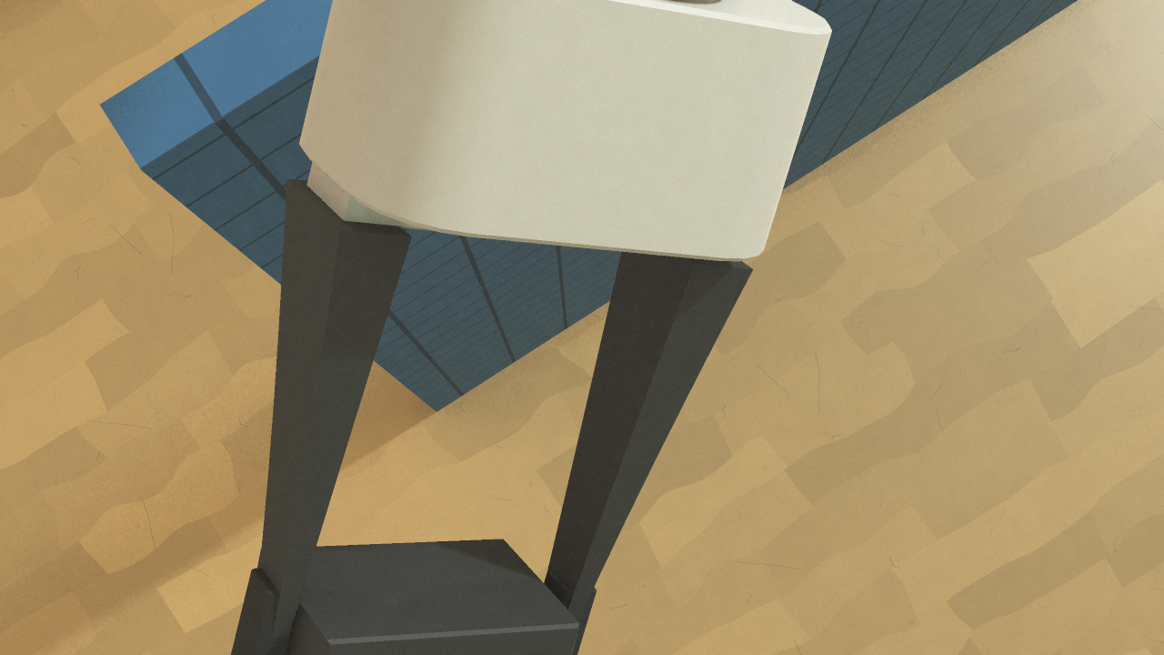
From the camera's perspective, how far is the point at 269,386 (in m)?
1.605

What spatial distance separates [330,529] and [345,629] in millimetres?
1155

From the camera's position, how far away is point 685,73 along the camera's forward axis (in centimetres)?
41.8

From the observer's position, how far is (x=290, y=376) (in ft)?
1.448

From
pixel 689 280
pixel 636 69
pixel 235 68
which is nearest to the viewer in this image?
pixel 636 69

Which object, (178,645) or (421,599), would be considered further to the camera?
(178,645)

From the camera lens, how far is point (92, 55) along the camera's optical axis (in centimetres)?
163.0

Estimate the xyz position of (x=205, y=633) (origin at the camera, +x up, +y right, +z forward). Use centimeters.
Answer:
(-22.8, -28.1, 158.7)

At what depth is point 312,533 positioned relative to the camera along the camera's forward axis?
44.7cm

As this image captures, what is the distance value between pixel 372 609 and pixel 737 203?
11.9 centimetres

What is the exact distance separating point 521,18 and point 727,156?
5.8cm

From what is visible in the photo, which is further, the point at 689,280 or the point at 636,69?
the point at 689,280

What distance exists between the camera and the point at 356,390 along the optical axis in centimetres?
43.4

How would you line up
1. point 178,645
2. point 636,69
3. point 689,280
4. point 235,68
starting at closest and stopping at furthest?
point 636,69
point 689,280
point 235,68
point 178,645

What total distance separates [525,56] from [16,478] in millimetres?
1279

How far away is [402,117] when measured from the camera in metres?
0.402

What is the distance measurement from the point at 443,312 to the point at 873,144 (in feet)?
1.967

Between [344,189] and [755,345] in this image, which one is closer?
[344,189]

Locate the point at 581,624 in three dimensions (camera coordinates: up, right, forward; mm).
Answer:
(-69, 0, 497)

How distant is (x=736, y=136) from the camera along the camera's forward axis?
43.0cm

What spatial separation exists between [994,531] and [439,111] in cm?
125.5

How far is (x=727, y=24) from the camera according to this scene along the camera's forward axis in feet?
1.371

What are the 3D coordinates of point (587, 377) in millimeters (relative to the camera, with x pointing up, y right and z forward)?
(-37, 4, 1605)
